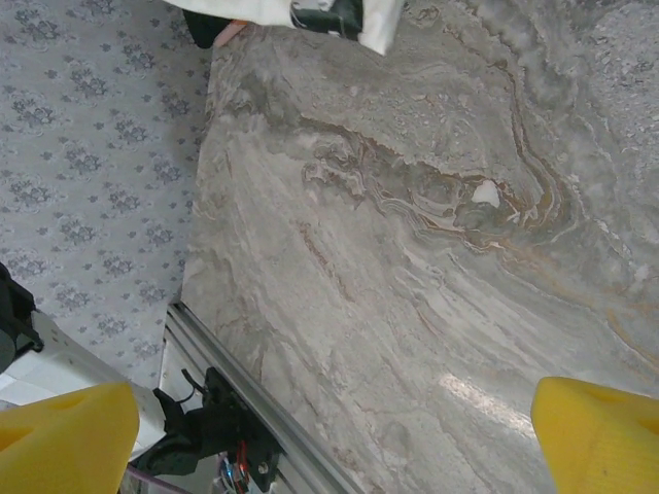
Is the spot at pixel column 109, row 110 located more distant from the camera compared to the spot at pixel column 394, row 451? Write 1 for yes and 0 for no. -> 1
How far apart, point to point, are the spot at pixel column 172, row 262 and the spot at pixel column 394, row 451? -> 22 inches.
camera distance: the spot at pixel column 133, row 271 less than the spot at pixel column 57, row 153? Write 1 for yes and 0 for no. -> 0
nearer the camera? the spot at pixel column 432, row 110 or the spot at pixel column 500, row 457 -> The spot at pixel column 500, row 457.
